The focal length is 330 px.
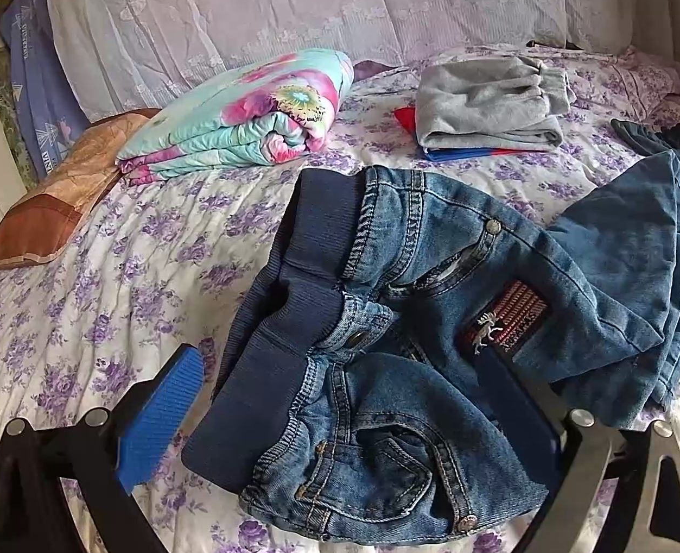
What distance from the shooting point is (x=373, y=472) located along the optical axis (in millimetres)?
145

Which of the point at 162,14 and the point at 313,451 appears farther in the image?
the point at 162,14

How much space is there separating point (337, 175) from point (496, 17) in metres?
0.757

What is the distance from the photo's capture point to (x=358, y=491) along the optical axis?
131 mm

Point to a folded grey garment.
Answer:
[494,104]

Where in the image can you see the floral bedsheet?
(70, 311)

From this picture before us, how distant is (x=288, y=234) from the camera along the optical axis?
20.4 centimetres

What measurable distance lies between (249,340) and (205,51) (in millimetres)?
893

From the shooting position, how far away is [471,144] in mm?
435

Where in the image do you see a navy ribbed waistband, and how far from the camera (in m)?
[287, 289], 0.201 m

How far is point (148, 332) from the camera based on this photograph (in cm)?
28.7

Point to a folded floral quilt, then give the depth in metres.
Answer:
(255, 115), 0.478 metres

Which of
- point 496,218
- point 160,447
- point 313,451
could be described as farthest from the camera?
point 496,218

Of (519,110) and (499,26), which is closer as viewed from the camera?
(519,110)

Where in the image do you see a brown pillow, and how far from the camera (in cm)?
[54, 207], 46.3 cm

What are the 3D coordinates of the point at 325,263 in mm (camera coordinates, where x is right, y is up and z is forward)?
(-9, 8, 208)

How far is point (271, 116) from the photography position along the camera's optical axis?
471mm

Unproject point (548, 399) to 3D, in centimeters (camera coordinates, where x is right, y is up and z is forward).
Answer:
(5.6, -3.4, 7.4)

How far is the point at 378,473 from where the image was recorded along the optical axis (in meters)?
0.143

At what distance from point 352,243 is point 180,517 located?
21.4cm

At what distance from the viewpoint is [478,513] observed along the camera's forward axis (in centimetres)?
11.0

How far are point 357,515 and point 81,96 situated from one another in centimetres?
125.9
